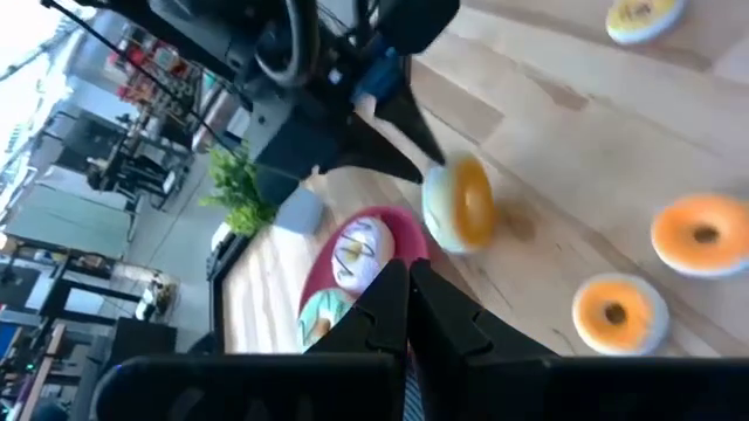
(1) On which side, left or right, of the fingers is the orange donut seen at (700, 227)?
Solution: right
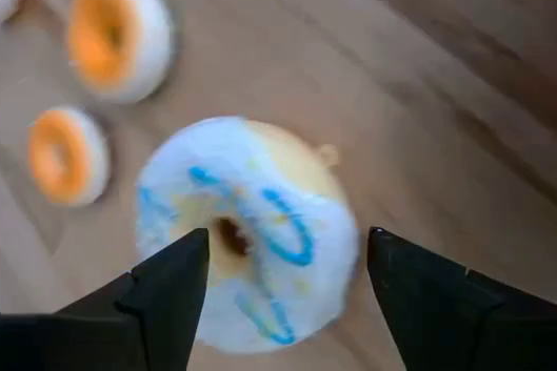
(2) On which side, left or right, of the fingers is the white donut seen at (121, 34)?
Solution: left
